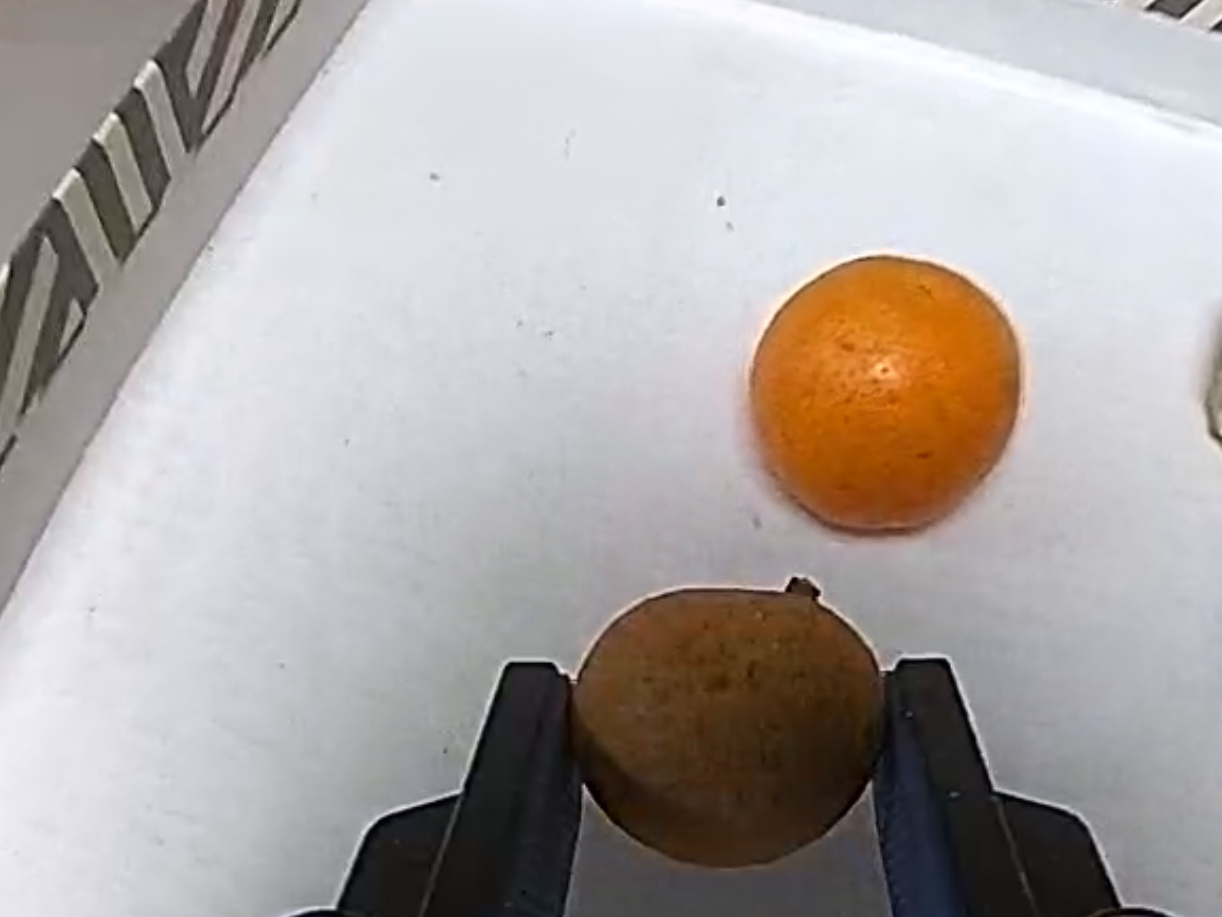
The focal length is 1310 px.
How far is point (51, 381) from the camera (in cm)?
15.0
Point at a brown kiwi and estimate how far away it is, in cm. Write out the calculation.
Pixel: (720, 710)
Endpoints: (576, 738), (879, 714)
Apparent span = √((879 - 576)² + (738 - 714)²) = 304 px
Physical span ≈ 2.6 cm
Distance from the camera = focal length × physical span / apparent span = 1310 × 2.6 / 304 = 11.2 cm
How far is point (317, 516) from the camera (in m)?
0.16
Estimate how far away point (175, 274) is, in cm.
17.7
